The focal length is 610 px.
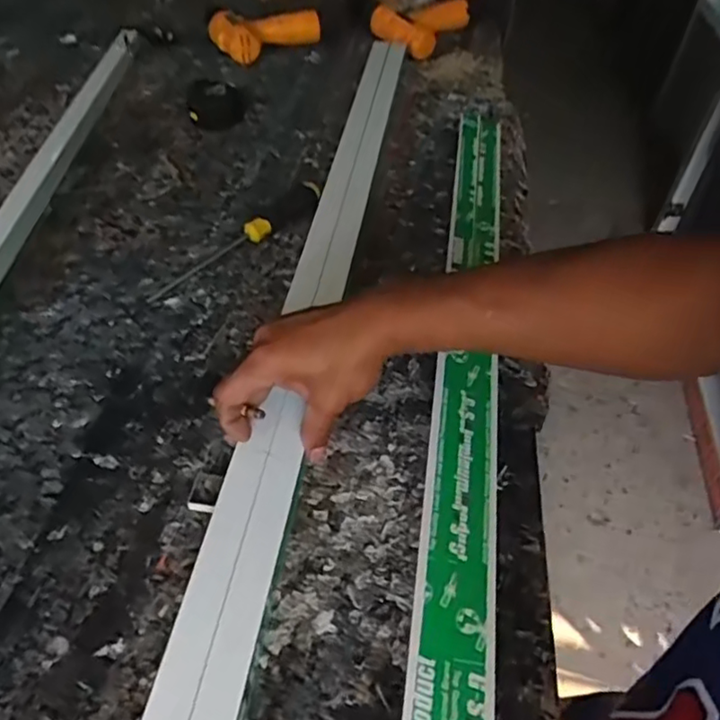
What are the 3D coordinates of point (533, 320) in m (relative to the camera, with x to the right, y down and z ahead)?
(0.108, -0.025, 0.382)

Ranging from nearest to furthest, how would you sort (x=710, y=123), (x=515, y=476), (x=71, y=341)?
(x=515, y=476)
(x=71, y=341)
(x=710, y=123)

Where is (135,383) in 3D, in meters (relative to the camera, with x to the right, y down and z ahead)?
(-0.192, 0.020, 0.523)

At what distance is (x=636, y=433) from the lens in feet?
5.30

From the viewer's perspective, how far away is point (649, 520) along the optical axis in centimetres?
148.0

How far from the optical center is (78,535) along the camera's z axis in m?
0.43

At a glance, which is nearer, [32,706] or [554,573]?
[32,706]

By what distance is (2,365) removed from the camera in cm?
53.1

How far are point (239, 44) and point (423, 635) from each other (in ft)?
2.93

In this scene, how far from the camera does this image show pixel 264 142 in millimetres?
789

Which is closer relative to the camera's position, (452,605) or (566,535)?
(452,605)

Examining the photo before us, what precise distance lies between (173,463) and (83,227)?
342mm

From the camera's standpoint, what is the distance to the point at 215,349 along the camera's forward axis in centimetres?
55.7

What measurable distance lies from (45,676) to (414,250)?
19.44 inches

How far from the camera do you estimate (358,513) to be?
44.8 centimetres

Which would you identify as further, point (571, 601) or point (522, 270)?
point (571, 601)

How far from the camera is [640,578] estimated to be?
4.536ft

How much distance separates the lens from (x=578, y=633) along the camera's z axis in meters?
1.29

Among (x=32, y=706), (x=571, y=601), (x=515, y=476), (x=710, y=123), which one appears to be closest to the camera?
(x=32, y=706)

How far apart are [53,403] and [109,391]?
44 mm

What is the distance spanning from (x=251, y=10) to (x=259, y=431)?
0.99 metres

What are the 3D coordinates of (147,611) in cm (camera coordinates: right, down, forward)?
(-13.6, 16.2, 39.4)

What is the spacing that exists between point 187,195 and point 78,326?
228mm
